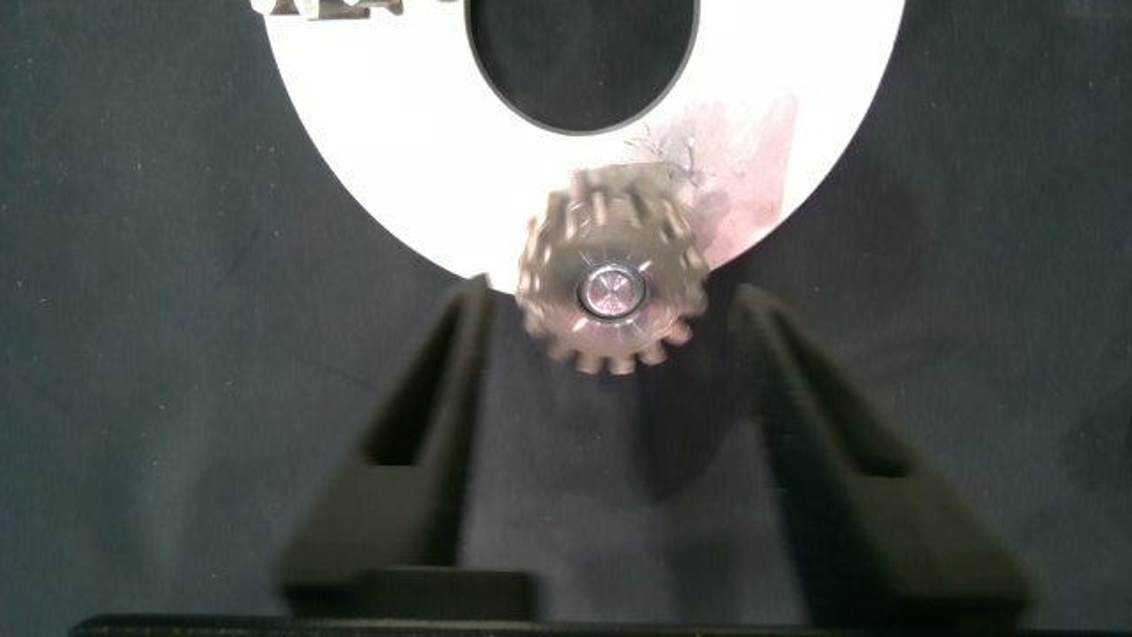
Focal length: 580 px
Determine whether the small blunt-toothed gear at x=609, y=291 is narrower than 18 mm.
No.
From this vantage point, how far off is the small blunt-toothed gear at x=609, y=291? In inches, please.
About 4.7 in.
